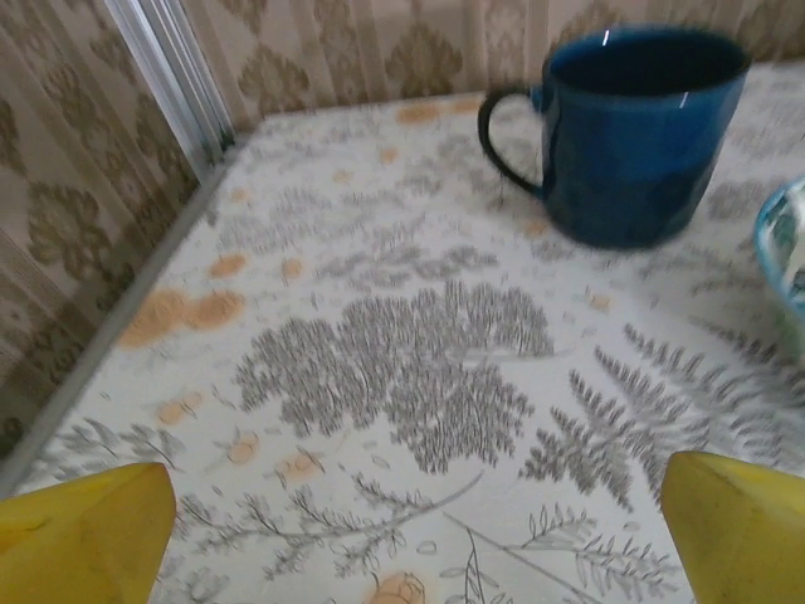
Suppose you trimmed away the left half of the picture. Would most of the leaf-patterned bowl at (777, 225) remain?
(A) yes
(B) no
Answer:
A
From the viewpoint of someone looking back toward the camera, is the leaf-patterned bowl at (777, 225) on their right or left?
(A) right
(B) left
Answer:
B
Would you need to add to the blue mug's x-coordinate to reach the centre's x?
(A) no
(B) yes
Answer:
A
